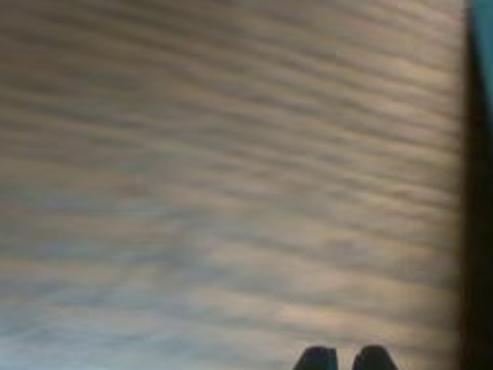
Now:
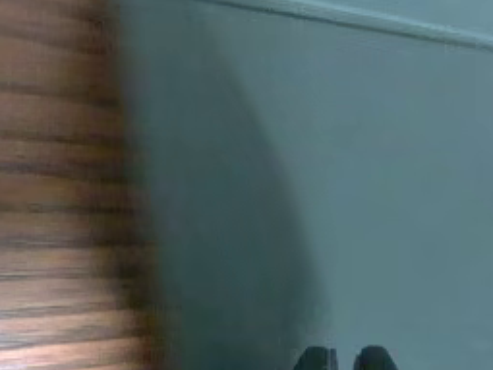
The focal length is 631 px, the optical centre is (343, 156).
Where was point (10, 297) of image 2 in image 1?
[373, 167]
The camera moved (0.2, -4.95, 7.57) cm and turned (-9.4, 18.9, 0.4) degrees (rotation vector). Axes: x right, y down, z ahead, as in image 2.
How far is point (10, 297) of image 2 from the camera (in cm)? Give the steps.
Same point in image 1: (373, 167)
Lens distortion: small
Corrected for the turn = (373, 167) rotated by (9.4, -18.9, -0.4) degrees = (158, 61)
Disparity in y = 61 − 297 = -236 px
Pixels from centre = 61 − 156 = -95 px
Depth = (focal length × move down − pixels from centre × move ahead) / disparity = (631 × (-4.95) − (-95) × 7.57) / (-236) = (-3123.45 − (-719.15)) / (-236) = -2404.3 / (-236) = 10.2 cm
